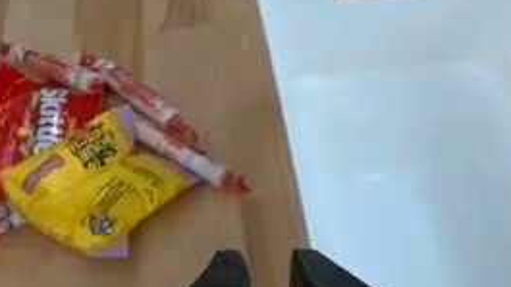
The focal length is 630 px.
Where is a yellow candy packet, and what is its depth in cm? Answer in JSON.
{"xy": [85, 189], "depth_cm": 28.1}
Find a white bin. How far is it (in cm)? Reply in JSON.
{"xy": [492, 207], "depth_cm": 28.4}
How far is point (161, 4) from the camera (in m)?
0.393
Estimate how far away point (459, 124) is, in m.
0.314
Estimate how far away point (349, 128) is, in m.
0.318
